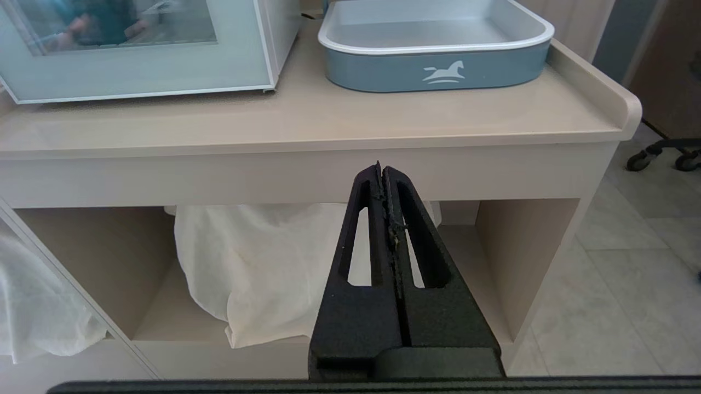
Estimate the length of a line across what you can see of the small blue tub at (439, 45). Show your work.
Physical size ≈ 30.4 cm
Edge pixels: (324, 45), (549, 45)
Apparent size = 549 - 324 = 225 px
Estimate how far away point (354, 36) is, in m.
0.669
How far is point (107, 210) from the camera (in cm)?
70.4
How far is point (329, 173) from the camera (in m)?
0.446
